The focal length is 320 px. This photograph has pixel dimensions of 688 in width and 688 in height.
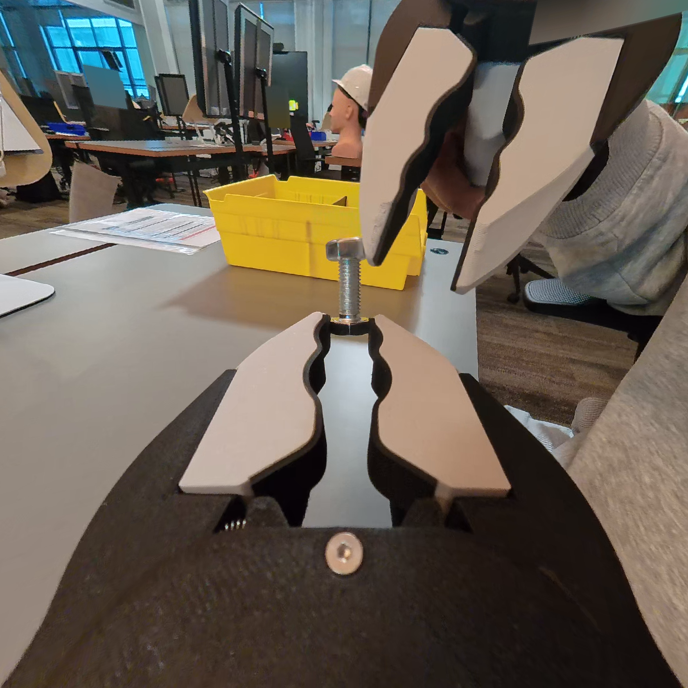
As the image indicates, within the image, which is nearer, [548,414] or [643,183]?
[643,183]

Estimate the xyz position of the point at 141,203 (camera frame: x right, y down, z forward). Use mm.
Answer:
(-1478, -1033, 2322)

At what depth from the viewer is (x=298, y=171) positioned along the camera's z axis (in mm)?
3569

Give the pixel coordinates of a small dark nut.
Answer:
[348,326]

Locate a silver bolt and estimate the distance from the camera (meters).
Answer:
(347, 284), 0.124 meters

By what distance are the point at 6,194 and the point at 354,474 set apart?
18.974 feet

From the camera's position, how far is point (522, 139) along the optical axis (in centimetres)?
9.8

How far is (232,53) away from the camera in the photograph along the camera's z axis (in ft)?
3.618

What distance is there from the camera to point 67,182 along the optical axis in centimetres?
420.2

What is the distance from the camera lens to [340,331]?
0.427ft

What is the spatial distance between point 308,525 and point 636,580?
168 millimetres

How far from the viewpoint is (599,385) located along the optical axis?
1365 mm

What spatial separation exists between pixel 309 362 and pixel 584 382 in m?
1.688

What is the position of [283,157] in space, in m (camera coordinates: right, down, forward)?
(-0.753, -2.352, 3.945)

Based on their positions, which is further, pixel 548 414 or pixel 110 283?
pixel 548 414

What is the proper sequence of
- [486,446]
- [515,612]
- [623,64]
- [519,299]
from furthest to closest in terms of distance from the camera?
[519,299] > [623,64] > [486,446] > [515,612]

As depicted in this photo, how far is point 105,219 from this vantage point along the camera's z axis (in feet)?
2.147

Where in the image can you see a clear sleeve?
(145, 227)

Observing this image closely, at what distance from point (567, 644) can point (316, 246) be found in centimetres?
42.0

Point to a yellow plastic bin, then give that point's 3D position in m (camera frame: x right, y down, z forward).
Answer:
(291, 239), at (-0.070, -0.140, 0.423)

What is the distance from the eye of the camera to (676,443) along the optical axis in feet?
0.600

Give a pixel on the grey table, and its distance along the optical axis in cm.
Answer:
(117, 349), 30.1 cm
